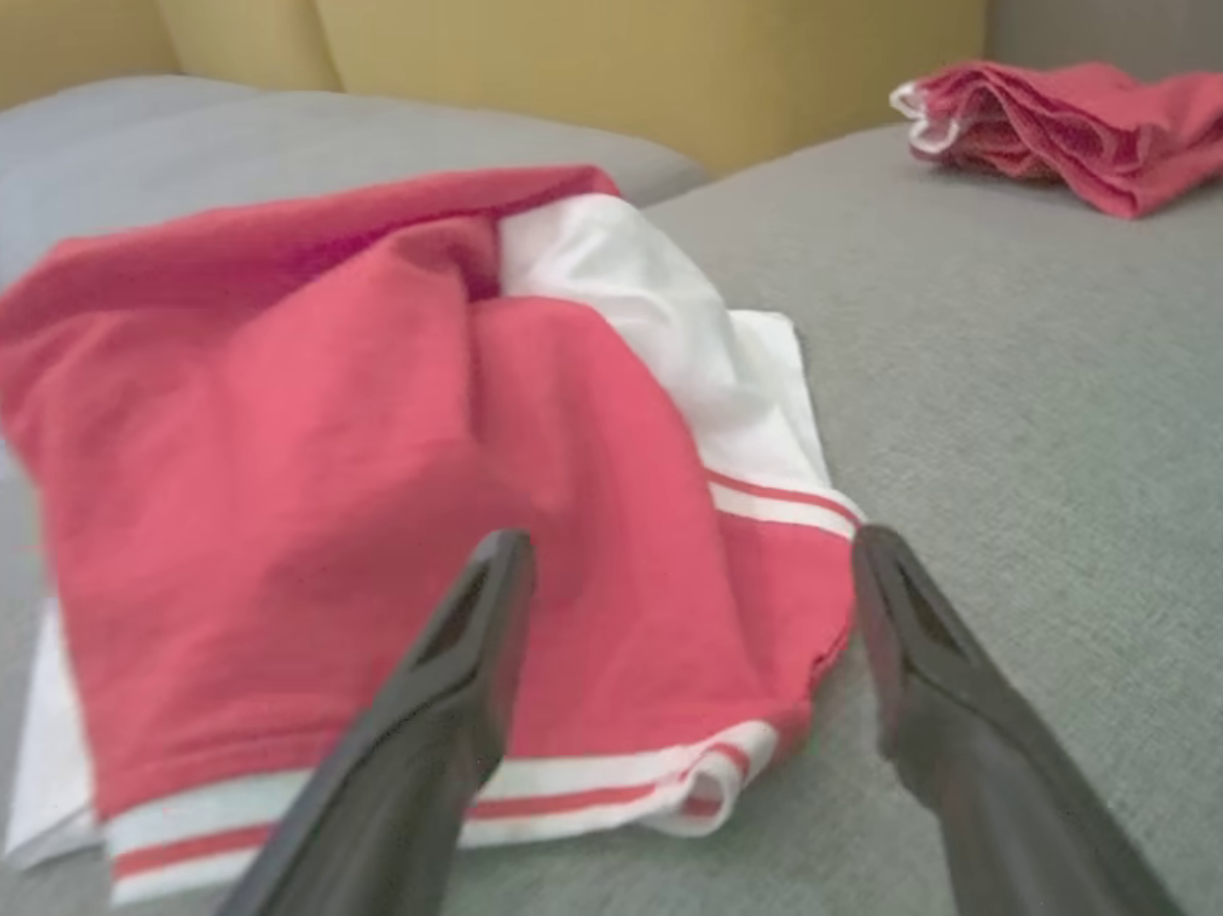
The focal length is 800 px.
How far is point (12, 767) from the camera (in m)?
0.174
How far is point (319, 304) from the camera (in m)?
0.178
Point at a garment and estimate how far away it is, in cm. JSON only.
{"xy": [294, 486], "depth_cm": 14.1}
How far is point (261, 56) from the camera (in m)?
1.596
